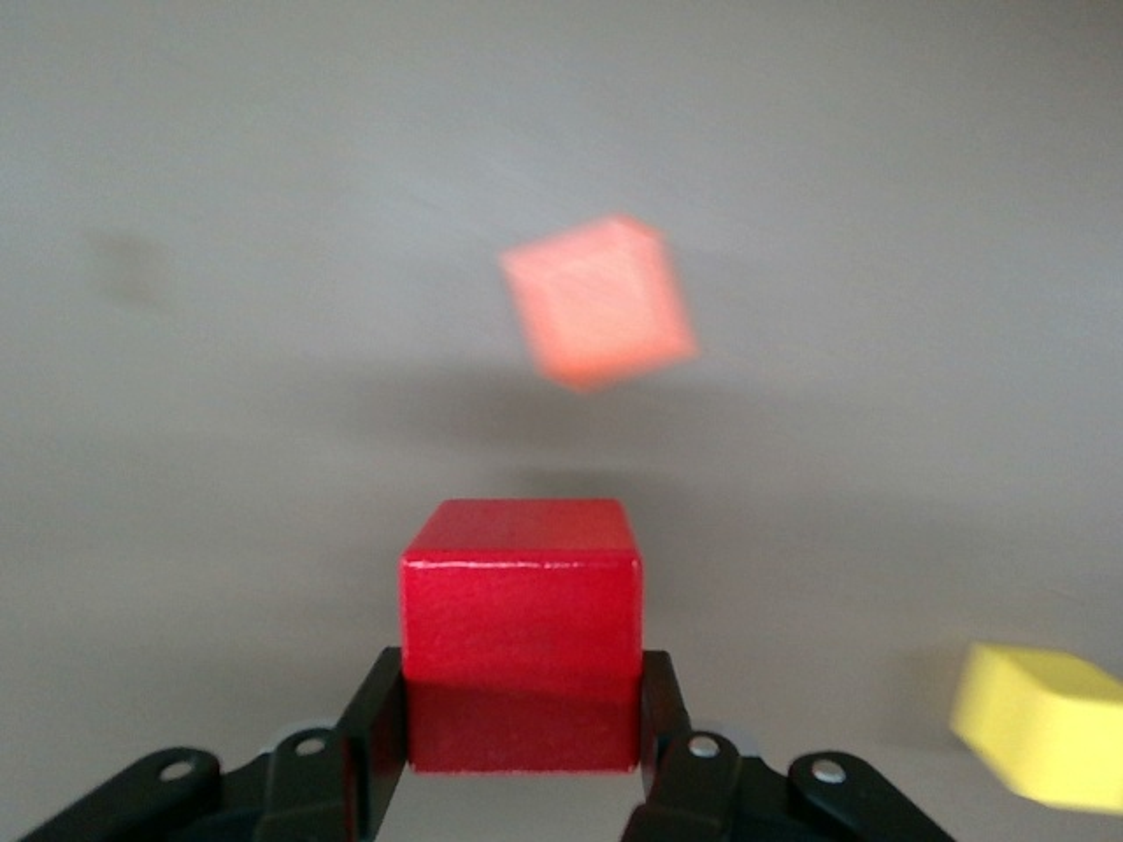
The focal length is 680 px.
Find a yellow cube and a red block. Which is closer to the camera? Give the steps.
Yellow cube: pixel (1039, 711), depth ~ 29.8 cm
Red block: pixel (520, 588), depth ~ 13.7 cm
Compare the depths: 13.7 < 29.8
Closer: red block
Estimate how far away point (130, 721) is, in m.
0.330
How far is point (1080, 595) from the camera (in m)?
0.332
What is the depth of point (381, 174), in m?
0.285
